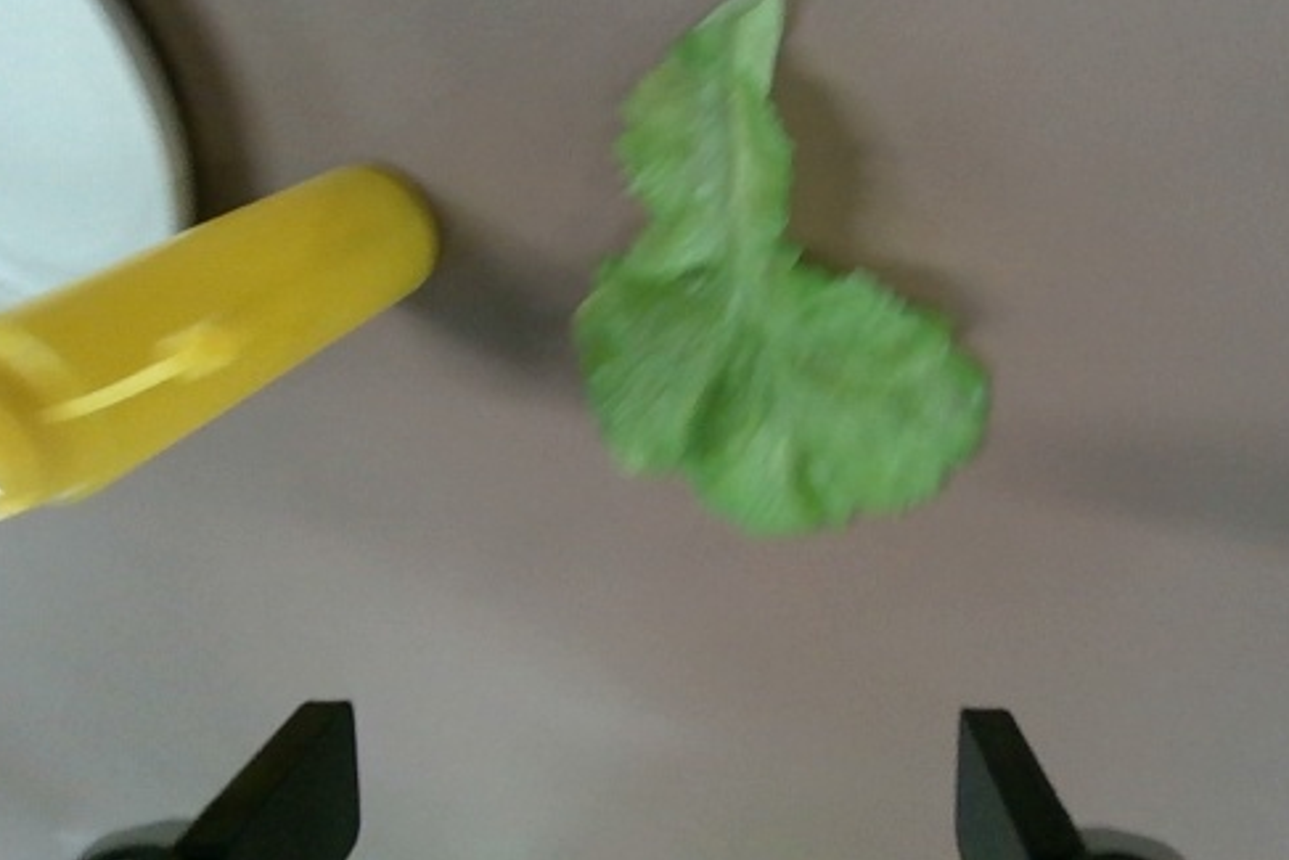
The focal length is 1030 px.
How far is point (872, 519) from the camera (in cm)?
33.6
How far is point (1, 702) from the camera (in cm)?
62.4
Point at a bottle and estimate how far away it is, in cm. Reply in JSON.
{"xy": [173, 340], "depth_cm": 24.9}
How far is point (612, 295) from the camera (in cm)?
31.1
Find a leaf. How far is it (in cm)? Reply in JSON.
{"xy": [766, 358], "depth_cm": 30.5}
